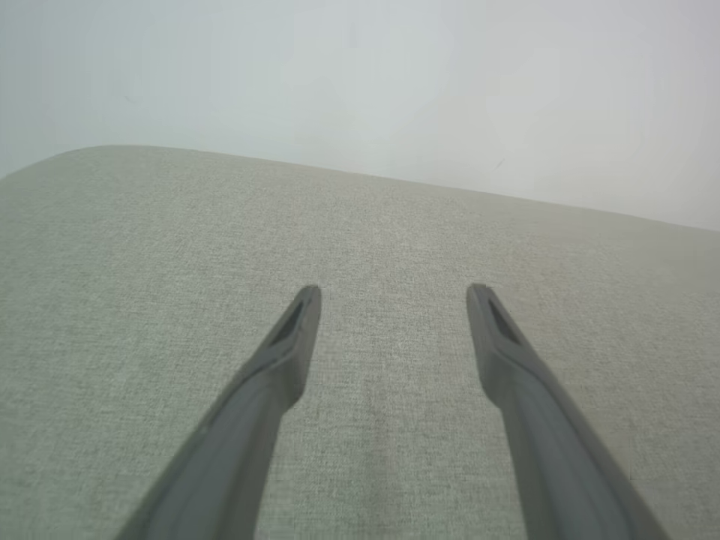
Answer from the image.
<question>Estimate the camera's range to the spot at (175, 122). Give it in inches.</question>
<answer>23.1in.</answer>
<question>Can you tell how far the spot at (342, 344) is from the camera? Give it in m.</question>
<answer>0.213m.</answer>
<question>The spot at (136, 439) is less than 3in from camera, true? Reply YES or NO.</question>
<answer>NO.</answer>
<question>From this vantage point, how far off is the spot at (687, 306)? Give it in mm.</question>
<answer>283mm.</answer>
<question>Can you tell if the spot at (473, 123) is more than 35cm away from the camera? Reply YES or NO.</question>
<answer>YES.</answer>
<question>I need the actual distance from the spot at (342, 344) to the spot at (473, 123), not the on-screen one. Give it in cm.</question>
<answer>50.4cm.</answer>
